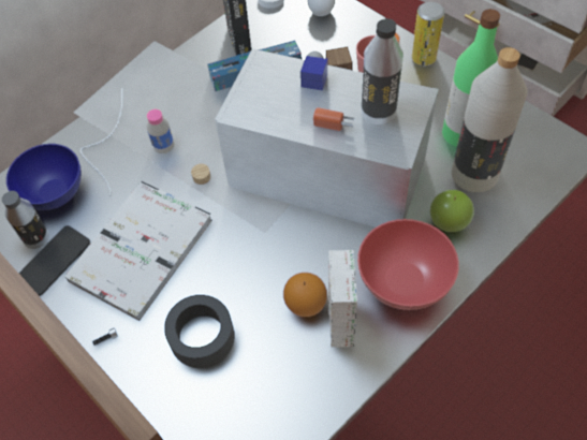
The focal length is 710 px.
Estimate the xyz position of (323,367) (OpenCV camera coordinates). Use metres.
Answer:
(0.049, 0.244, 1.189)

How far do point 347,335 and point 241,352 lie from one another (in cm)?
18.3

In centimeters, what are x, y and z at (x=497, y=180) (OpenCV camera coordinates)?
(38.3, -7.4, 136.8)

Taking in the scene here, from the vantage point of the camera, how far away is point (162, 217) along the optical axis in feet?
4.377

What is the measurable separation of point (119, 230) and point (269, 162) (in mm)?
312

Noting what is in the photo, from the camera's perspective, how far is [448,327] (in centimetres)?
200.2

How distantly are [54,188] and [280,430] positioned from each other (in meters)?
0.664

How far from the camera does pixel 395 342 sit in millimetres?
1208

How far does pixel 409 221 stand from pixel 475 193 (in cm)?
18.3

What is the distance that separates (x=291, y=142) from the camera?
47.37 inches

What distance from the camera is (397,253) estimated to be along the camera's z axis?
1.289 metres

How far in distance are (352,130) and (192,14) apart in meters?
0.896

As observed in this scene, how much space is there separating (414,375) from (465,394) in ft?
0.445

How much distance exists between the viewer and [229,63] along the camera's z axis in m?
1.514

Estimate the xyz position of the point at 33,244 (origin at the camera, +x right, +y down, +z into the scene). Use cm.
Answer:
(-48.9, 4.6, 132.0)

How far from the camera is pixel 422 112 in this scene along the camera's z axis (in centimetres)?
122.0

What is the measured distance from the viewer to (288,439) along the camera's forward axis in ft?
3.698

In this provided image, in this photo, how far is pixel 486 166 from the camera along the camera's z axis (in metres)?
1.297
